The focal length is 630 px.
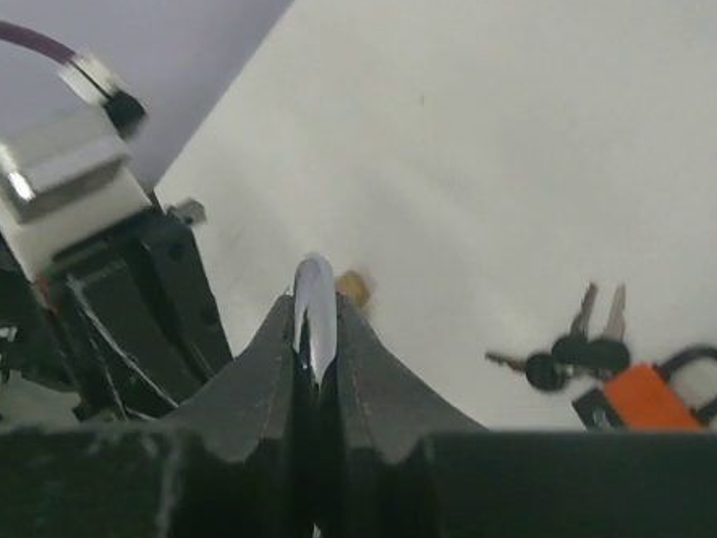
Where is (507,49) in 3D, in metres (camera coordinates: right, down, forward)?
(0.110, -0.162, 0.463)

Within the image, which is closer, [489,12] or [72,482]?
[72,482]

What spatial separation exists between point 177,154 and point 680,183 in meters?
0.648

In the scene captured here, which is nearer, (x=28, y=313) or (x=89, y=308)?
(x=89, y=308)

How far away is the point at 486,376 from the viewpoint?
0.383 metres

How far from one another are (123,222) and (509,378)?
23.2cm

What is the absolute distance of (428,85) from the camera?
0.507 m

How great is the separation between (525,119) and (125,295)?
299 millimetres

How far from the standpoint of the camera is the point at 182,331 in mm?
261

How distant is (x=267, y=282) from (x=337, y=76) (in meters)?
0.208

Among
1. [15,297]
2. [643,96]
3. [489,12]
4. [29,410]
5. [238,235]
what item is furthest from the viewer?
[29,410]

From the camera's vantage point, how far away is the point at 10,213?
8.95 inches

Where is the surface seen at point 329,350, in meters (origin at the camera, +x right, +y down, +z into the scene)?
(-0.005, 0.014, 0.107)

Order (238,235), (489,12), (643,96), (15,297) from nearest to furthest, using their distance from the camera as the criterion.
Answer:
(15,297) → (643,96) → (489,12) → (238,235)

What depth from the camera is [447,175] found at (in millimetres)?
459

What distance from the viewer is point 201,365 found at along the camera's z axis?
0.266m

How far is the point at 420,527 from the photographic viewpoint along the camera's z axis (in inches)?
1.46

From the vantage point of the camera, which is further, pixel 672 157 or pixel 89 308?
pixel 672 157

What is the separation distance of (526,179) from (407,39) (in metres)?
0.204

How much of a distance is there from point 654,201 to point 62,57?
305 mm

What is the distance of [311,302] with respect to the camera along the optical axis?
122mm

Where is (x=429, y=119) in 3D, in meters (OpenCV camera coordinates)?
(0.055, -0.117, 0.491)

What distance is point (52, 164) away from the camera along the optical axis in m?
0.208
